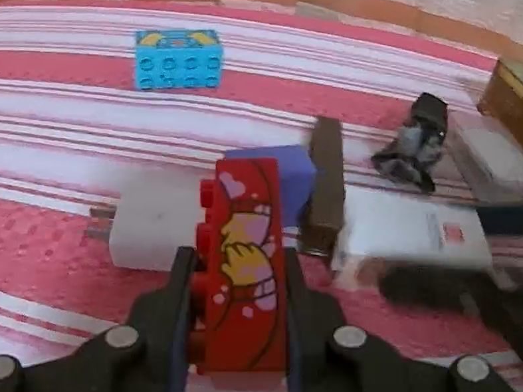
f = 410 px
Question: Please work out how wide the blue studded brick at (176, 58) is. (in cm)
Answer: 6.3 centimeters

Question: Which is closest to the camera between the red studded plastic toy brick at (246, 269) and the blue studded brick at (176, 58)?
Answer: The red studded plastic toy brick

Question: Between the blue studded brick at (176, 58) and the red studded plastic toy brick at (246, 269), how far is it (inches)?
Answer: 8.2 inches

